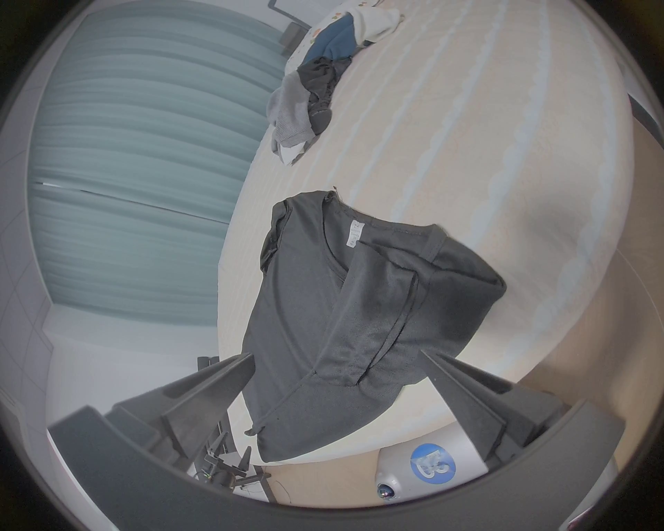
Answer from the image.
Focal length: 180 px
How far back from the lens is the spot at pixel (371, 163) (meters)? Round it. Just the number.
0.21
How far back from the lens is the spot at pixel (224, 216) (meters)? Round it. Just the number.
1.47
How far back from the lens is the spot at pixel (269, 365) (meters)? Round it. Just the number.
0.34
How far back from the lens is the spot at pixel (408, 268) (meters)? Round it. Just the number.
0.15
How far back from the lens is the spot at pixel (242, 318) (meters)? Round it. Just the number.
0.55
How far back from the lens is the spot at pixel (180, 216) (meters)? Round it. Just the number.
1.28
